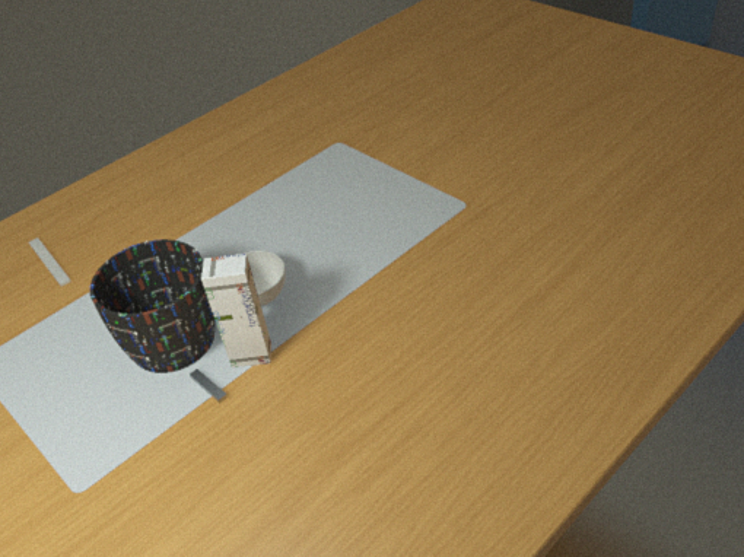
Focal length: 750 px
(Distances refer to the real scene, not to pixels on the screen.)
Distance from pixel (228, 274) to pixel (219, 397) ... 16.2 cm
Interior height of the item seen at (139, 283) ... 11.3 cm
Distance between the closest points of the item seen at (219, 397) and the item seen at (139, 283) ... 1.4 cm
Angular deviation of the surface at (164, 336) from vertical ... 4°
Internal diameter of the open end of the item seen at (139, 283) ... 12.9 cm
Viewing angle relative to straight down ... 48°
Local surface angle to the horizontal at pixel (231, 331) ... 90°
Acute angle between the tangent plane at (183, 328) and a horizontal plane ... 86°
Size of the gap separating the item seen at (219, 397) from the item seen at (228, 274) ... 3.2 cm
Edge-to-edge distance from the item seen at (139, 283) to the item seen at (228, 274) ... 1.7 cm
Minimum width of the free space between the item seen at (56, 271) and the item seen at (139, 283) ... 16.6 cm
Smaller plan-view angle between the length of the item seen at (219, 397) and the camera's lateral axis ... 45°
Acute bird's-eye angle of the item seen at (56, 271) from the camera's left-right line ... 51°
